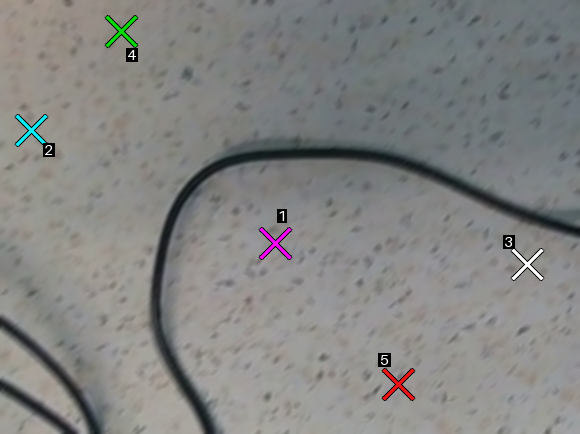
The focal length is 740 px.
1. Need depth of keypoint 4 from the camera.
24.8 centimetres
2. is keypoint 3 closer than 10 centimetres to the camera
no
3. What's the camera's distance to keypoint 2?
24.9 centimetres
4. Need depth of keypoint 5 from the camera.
22.2 centimetres
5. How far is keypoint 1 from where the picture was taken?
23.3 centimetres
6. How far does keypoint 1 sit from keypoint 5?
5.7 centimetres
